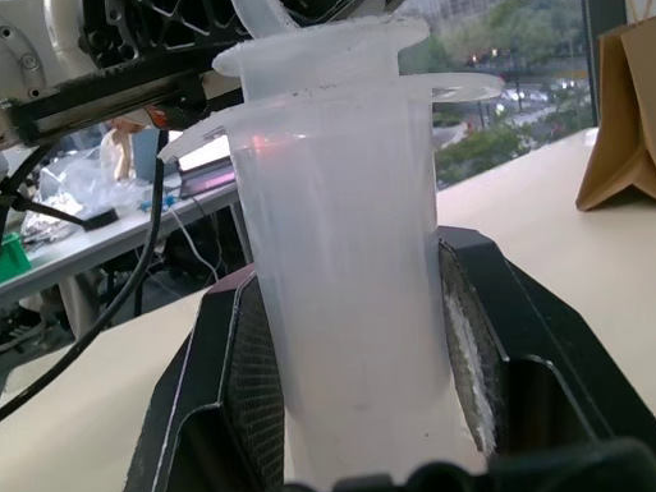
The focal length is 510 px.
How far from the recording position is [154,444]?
0.060 m

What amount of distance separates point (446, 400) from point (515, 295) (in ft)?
0.101

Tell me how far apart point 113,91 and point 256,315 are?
55mm

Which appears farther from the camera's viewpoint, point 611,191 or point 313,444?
point 611,191

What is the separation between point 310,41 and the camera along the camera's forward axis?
0.077 m

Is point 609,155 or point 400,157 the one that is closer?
point 400,157

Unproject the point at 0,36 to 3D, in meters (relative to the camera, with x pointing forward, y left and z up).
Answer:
(0.181, 0.122, 0.078)

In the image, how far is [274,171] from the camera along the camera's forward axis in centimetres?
8.0

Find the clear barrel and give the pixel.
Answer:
(344,290)

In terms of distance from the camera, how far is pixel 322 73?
80 millimetres

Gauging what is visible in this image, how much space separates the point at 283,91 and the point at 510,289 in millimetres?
46

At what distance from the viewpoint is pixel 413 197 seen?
0.082 m

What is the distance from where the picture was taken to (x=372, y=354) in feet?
0.279

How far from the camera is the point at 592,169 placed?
1.571ft

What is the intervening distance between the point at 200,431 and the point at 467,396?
44 mm

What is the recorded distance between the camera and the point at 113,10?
0.122 m

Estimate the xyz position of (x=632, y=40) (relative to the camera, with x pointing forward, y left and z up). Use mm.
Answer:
(433, -253, 171)
